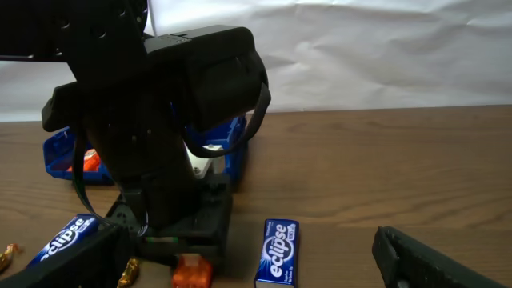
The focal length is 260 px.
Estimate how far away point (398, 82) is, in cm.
55.3
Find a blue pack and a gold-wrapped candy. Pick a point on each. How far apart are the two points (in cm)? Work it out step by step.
Blue pack: at (276, 273), depth ≈ 24.3 cm
Gold-wrapped candy: at (13, 249), depth ≈ 31.7 cm
Offset in the image plane ≈ 31.4 cm
Depth offset = 31.7 - 24.3 = 7.4 cm
Total distance = √(offset in the image plane² + depth offset²) = √(31.4² + 7.4²) = 32.3 cm
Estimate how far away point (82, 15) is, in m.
0.122
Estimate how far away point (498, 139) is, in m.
0.443
